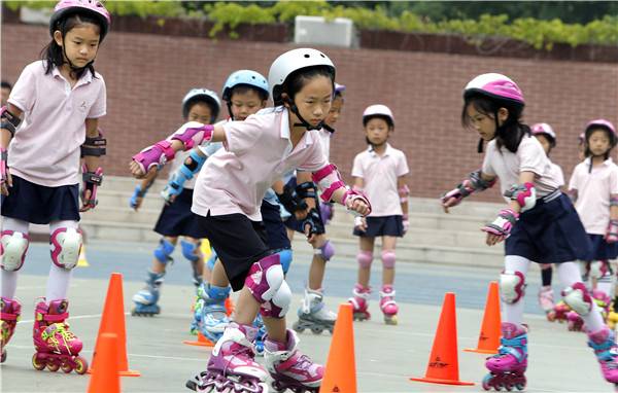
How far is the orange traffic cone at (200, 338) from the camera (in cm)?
1491.4
